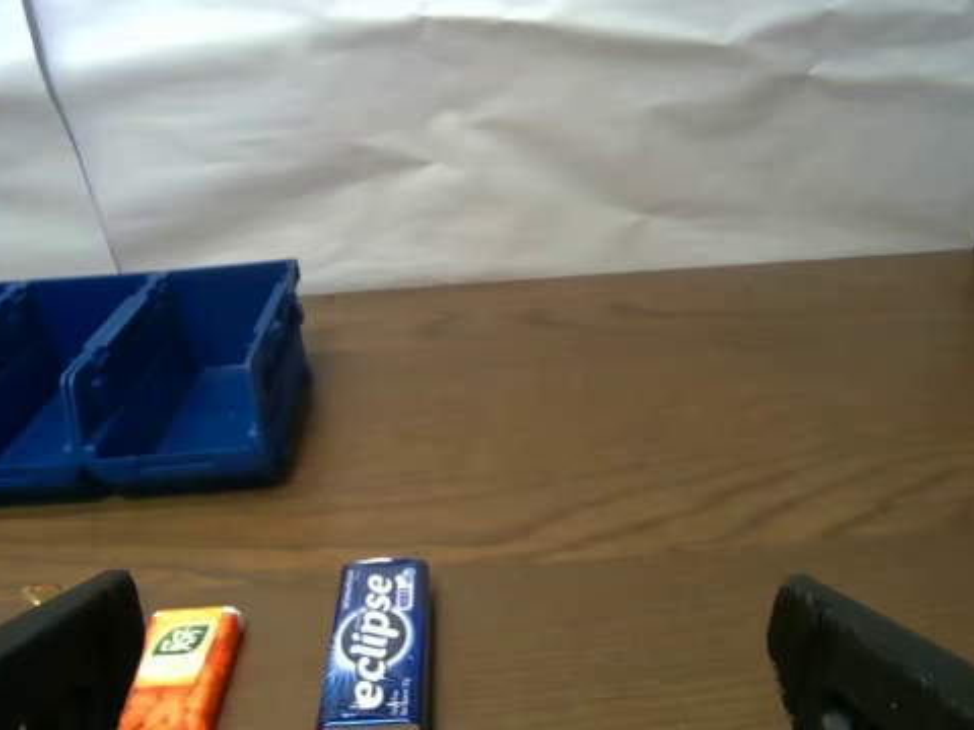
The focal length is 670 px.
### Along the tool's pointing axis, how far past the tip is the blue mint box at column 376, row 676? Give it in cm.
Something like 9.1 cm.

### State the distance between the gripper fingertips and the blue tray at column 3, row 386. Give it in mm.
The fingertips are 440 mm from the blue tray at column 3, row 386.

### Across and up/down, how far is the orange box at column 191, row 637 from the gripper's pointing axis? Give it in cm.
The alignment correction needed for the orange box at column 191, row 637 in the gripper's frame is 11.5 cm to the left and 15.5 cm down.

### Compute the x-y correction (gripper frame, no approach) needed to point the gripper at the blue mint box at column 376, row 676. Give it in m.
The sideways and vertical offset from the gripper's axis to the blue mint box at column 376, row 676 is 0.034 m to the left and 0.145 m down.

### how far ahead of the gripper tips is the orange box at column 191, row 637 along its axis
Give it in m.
0.115 m forward.

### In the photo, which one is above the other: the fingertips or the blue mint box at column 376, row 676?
The fingertips appear above the blue mint box at column 376, row 676 in the photo.

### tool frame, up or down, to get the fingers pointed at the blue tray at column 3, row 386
In the gripper's own frame, pointing straight at the blue tray at column 3, row 386 requires the gripper to move down.

